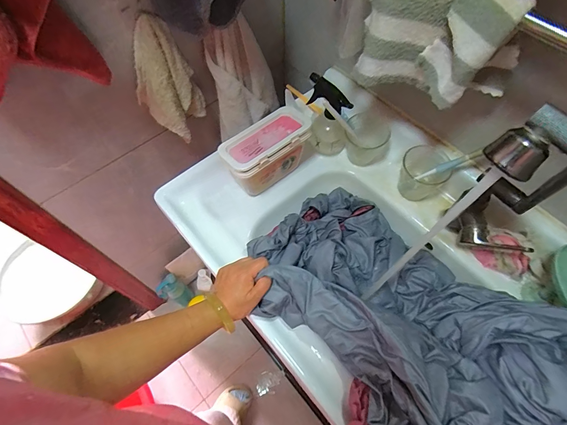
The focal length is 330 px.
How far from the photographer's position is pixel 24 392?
0.23 metres

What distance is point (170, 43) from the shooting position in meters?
0.56

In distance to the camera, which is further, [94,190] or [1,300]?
[1,300]

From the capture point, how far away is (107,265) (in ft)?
2.97

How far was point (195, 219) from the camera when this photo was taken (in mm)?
606

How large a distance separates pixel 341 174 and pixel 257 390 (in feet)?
2.86

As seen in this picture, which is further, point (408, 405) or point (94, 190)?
point (94, 190)

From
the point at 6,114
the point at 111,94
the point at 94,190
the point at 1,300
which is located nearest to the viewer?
the point at 6,114

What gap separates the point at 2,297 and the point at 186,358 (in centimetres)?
80.5

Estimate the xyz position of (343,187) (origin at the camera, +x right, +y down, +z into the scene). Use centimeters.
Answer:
(12.6, -5.2, 68.5)

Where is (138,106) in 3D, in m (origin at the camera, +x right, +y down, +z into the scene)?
(-0.282, -0.205, 0.634)

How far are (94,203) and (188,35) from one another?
16.13 inches

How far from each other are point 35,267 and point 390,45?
150.9 centimetres

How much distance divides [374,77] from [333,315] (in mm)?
349

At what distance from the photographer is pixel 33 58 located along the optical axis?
1.435ft

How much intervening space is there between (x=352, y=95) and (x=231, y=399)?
1.02m

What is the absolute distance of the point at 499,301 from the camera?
1.532ft

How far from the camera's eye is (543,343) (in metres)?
0.41

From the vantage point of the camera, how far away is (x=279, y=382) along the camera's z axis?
115.0 centimetres

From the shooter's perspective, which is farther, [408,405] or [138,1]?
[138,1]

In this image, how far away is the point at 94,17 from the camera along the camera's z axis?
494 mm

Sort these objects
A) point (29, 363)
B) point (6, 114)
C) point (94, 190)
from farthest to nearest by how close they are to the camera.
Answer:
point (94, 190)
point (6, 114)
point (29, 363)

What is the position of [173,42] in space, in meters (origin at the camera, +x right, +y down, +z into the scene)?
(-0.190, -0.293, 0.564)
